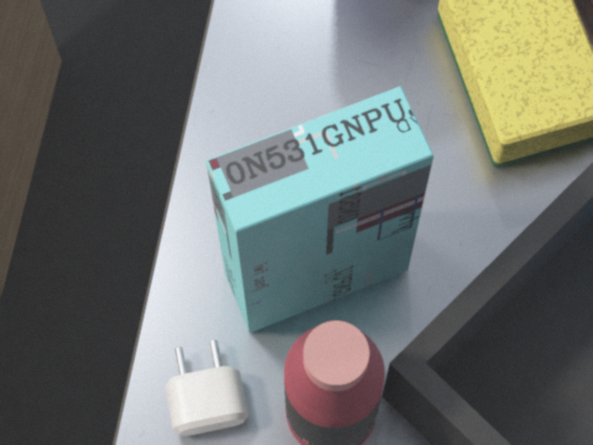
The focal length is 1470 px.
Camera-to-charger at column 206, row 397 range? In inches, please. Reply in plain English. Along the camera's viewing axis, the charger at column 206, row 397 is 30 in out.
Quick one: depth of the bottle at column 333, row 385? In inches, please. Reply in plain English. As far as I can tell, the bottle at column 333, row 385 is 26 in from the camera.
Checking: how far is point column 578, row 225 from my camera right now? In inches, please. Reply in plain English. The camera is separated from point column 578, row 225 by 31 in.
How distant is the bottle at column 333, row 385 from the charger at column 206, row 397? In inches, please. Reply in plain English. The charger at column 206, row 397 and the bottle at column 333, row 385 sit about 5 in from each other.
How much distance separates the camera from point column 359, row 407? In inches, please. Reply in plain English. Point column 359, row 407 sits 27 in from the camera.
40 in: is the box at column 321, row 207 farther than that from the camera? (yes/no) No.
Estimate how far from the lens point column 258, row 50 is. In inches, please. Reply in plain English. The distance between the lens and point column 258, row 50 is 34 in.
At what distance from the camera does point column 265, row 283 appear? In inches, please. Reply in plain English. The image puts point column 265, row 283 at a depth of 29 in.
